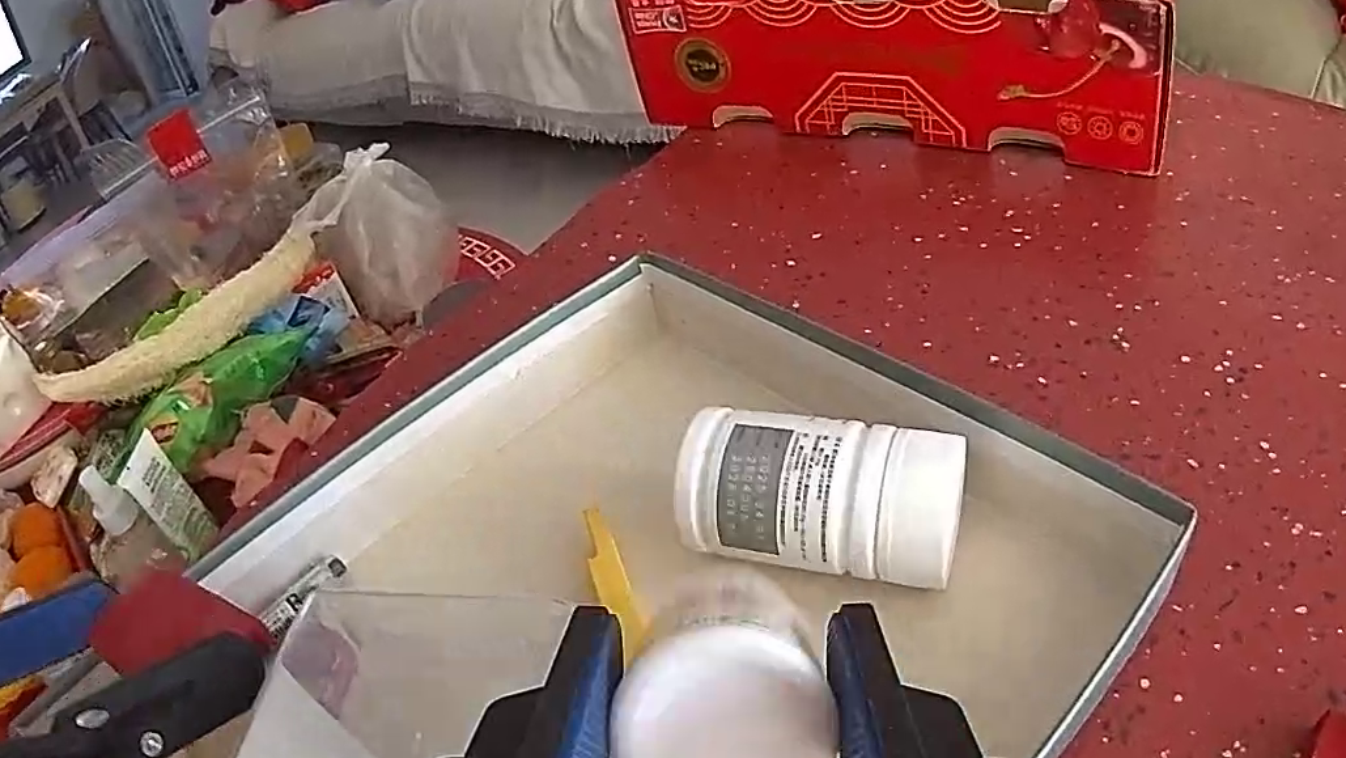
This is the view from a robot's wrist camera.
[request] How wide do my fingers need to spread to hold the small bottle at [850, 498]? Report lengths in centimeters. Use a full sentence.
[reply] In reality, the small bottle at [850, 498] is 3.8 cm wide.
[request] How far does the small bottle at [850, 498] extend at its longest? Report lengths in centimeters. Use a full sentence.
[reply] Along its longest axis, the small bottle at [850, 498] measures 7.0 cm.
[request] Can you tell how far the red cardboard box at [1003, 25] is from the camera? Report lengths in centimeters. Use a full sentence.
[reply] Seen from the camera, the red cardboard box at [1003, 25] lies at a depth of 32.0 cm.
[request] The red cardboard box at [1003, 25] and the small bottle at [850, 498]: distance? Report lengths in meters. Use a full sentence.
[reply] The real-world distance between the red cardboard box at [1003, 25] and the small bottle at [850, 498] is approximately 0.257 m.
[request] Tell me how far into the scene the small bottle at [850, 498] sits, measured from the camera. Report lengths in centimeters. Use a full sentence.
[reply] Measured from the camera, the small bottle at [850, 498] is 18.7 cm away.
